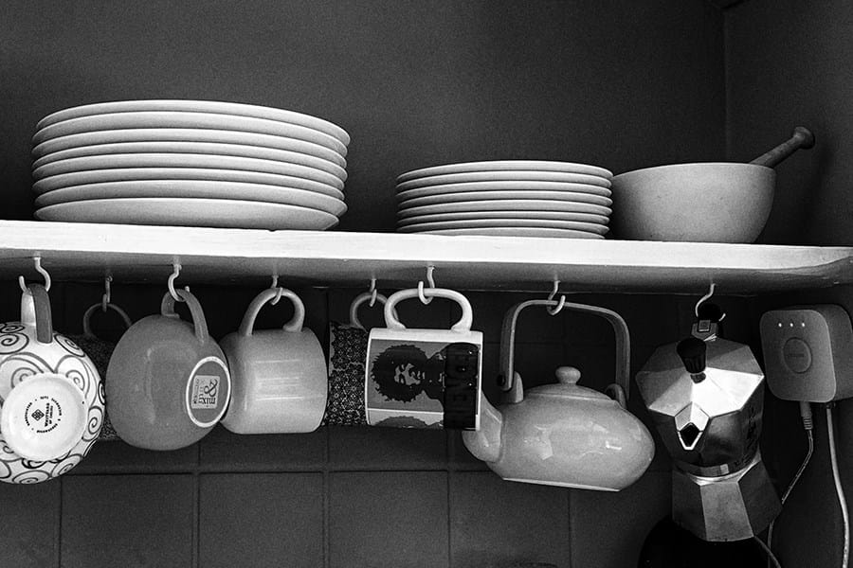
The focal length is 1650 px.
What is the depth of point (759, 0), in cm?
168.1
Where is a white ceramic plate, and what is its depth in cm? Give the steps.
Pixel: (198, 108)
Endpoints: (45, 116), (349, 136)
Size in the image = √((349 - 45)² + (136 - 116)²) = 305 px
Real size ≈ 24.6 cm
Depth = focal length × real size / size in the image = 1650 × 24.6 / 305 = 133.1 cm
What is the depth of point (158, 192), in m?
1.310
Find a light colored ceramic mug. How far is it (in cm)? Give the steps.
Pixel: (167, 379)
Endpoints: (154, 449), (184, 290)
Size in the image = √((184 - 154)² + (449 - 290)²) = 162 px
Real size ≈ 13.5 cm
Depth = focal length × real size / size in the image = 1650 × 13.5 / 162 = 137.5 cm
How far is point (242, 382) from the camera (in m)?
1.418
